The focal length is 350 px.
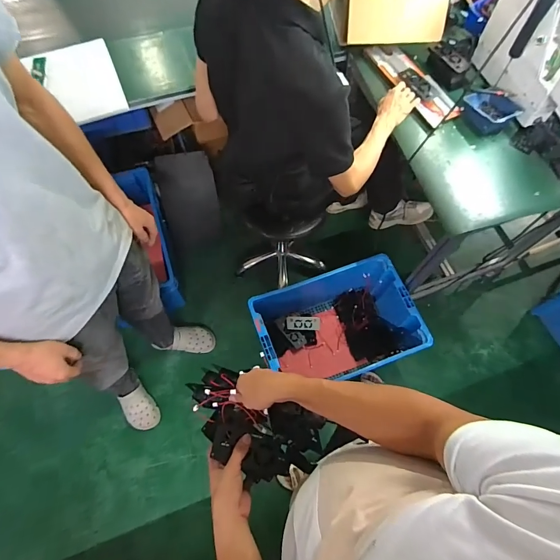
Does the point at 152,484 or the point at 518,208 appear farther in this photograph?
the point at 152,484

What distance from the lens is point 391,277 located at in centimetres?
139.1

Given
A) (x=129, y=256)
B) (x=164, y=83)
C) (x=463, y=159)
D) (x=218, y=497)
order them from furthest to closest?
1. (x=164, y=83)
2. (x=463, y=159)
3. (x=129, y=256)
4. (x=218, y=497)

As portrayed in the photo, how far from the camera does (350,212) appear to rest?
1652mm

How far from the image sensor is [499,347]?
4.964ft

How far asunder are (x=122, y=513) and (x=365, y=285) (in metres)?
1.338

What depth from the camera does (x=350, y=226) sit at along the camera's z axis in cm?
165.9

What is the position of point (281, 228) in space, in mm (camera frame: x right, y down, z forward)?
(8, -185, 1252)

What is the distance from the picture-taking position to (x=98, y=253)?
70.4 cm

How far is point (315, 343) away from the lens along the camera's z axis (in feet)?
5.041

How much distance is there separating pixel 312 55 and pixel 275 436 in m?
0.720

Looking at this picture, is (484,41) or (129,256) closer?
(129,256)

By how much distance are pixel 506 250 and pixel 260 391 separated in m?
1.580

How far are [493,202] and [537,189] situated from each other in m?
0.112

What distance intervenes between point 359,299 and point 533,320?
0.849 meters

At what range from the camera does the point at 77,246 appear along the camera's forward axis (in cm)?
63.5

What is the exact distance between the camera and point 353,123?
110.2 cm

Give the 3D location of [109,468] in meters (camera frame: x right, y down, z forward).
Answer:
(-0.653, 0.726, 1.331)

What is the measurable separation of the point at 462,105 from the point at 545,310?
1.063m

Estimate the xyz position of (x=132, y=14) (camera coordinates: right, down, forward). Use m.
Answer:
(-0.731, -1.315, 1.776)

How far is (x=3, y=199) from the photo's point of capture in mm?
491

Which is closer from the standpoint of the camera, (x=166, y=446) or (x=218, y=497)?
(x=218, y=497)

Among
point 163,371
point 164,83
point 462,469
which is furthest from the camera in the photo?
point 163,371
